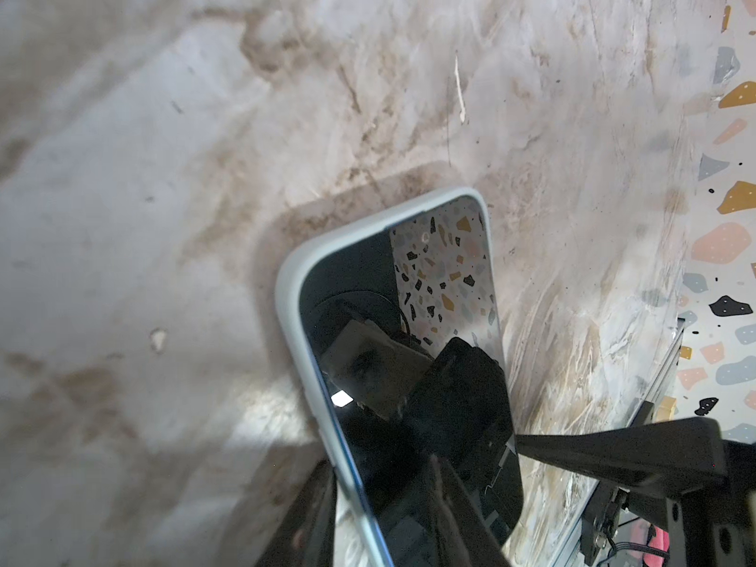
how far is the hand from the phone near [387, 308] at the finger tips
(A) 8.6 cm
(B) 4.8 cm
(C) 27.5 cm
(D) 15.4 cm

B

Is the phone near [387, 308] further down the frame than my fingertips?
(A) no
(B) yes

A

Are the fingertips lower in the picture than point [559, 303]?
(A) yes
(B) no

A

